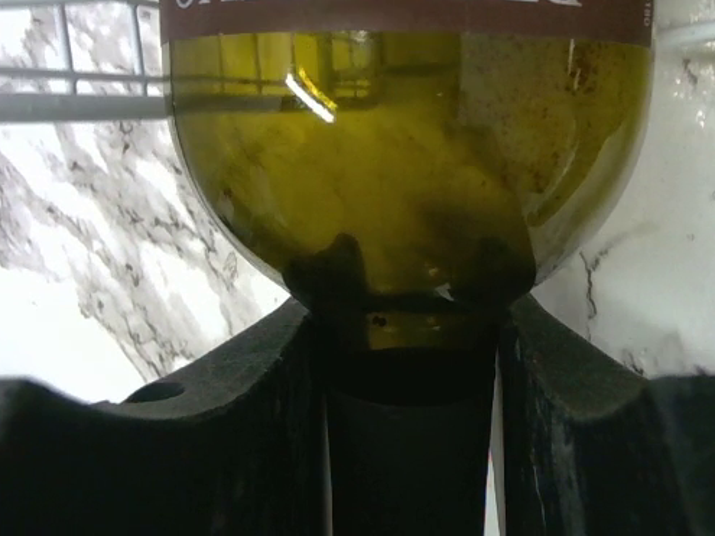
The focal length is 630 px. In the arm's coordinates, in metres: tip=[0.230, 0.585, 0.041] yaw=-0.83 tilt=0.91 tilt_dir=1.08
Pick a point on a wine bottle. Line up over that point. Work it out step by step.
Wine bottle: at (406, 132)
Where the gripper would land: (452, 262)
Offset right in the picture: about 0.026 m, ignoring height (the point only appears left of the landing spot because of the viewpoint)
Offset up in the picture: about 0.029 m
Picture right, in the arm's axes = (cos(yaw), sin(yaw)) = (cos(-0.83), sin(-0.83)) = (0.675, -0.738)
Picture up, in the arm's axes = (-sin(yaw), cos(yaw)) = (0.738, 0.675)
Move = offset right * picture right + offset up * picture up = 0.026 * (0.675, -0.738) + 0.029 * (0.738, 0.675) = (0.039, 0.000) m
Target = tip + move = (0.230, 0.585) + (0.039, 0.000) = (0.269, 0.585) m
Distance to move = sqrt(0.039^2 + 0.000^2) = 0.039 m
Already lined up (within 0.02 m)? 0.039 >= 0.02, so no
